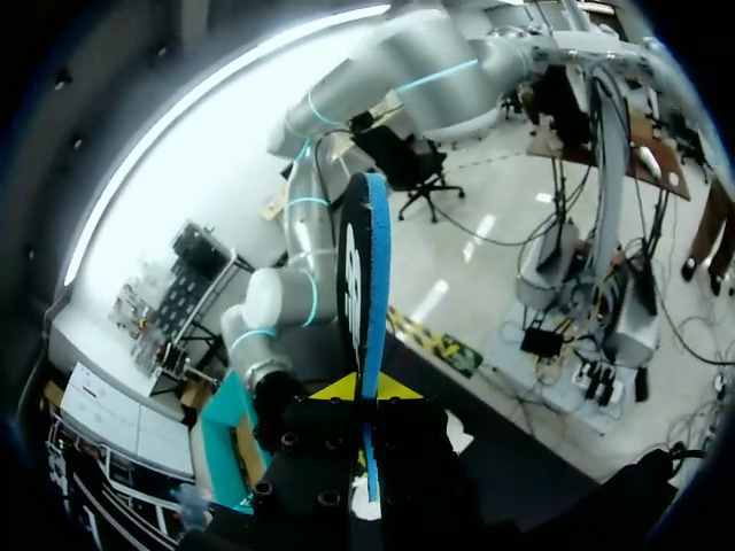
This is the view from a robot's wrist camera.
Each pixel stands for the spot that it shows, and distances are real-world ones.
Question: Pixel (x=306, y=156) and pixel (x=263, y=94): distance?
Answer: about 2.87m

Question: Would you say pixel (x=481, y=242) or pixel (x=490, y=294) is farther from the camera?
Answer: pixel (x=481, y=242)

Question: Camera distance of pixel (x=288, y=341)?
Answer: about 0.84m

Question: Which object lies further away from the lens, pixel (x=306, y=156) or pixel (x=171, y=209)?
Answer: pixel (x=171, y=209)

Question: From where this photo was taken, how far away is pixel (x=263, y=94)?
Answer: about 2.13m

Question: What distance separates pixel (x=227, y=357) from the camera?
Answer: about 2.58m

